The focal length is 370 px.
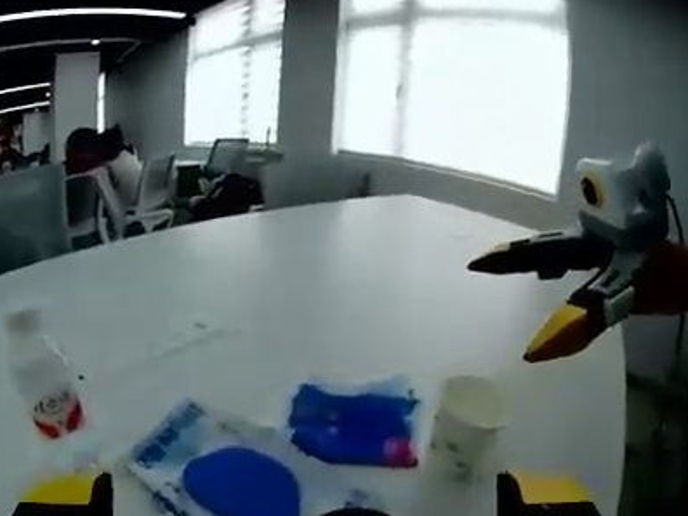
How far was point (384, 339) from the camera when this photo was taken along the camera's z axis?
0.535m

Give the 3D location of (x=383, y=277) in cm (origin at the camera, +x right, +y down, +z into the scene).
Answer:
(8.2, 3.9, 77.0)

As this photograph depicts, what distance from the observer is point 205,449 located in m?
0.291

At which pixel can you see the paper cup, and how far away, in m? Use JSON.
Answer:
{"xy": [469, 423], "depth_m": 0.277}

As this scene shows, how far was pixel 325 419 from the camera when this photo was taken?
343mm

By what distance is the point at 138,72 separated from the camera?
5.055 metres

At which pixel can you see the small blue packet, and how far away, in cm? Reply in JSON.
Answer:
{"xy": [355, 423], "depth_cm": 34.3}

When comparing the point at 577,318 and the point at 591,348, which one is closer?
the point at 577,318

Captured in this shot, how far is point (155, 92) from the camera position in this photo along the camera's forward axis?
4792 millimetres

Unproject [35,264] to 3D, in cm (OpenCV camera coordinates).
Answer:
(-80.1, -1.2, 71.7)

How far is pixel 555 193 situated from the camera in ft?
6.555

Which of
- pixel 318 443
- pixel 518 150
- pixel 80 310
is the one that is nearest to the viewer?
pixel 318 443

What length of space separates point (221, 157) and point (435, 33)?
221.1cm

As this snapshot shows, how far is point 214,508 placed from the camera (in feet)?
0.772

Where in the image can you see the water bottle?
(46, 383)

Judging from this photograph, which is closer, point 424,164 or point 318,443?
point 318,443

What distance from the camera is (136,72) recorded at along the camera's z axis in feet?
16.648

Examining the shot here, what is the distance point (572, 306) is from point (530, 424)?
0.842 ft

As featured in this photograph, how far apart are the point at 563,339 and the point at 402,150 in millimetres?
2713

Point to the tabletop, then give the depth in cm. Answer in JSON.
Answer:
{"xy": [304, 263], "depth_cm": 81.3}

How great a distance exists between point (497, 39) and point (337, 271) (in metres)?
2.189
